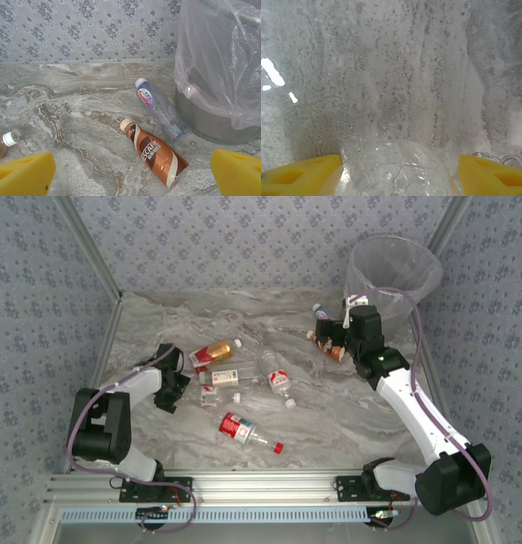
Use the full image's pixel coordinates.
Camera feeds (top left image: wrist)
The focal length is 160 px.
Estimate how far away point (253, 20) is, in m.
0.13
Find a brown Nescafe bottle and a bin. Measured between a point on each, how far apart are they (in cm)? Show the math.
Brown Nescafe bottle: at (157, 155), depth ≈ 28.8 cm
Bin: at (212, 118), depth ≈ 28.1 cm
Offset in the image plane ≈ 11.8 cm
Depth offset = 28.8 - 28.1 = 0.7 cm
Distance = sqrt(offset in the image plane^2 + depth offset^2) = sqrt(11.8^2 + 0.7^2) = 11.8 cm
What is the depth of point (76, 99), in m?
0.45
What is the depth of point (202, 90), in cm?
22.2
